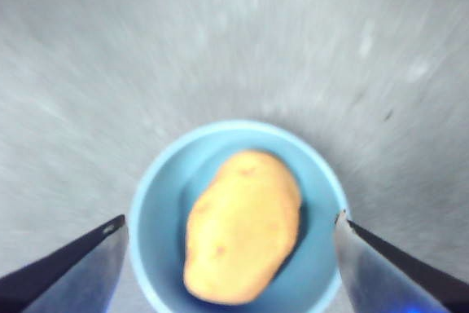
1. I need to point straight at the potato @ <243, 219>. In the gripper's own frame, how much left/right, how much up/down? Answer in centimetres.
0.7 cm to the right / 3.5 cm down
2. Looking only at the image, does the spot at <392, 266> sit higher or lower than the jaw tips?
lower
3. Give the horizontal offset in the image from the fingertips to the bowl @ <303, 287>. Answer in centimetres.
4.2 cm to the right
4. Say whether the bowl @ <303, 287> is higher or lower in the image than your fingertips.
lower
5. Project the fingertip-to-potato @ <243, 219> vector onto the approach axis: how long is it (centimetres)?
6.1 cm
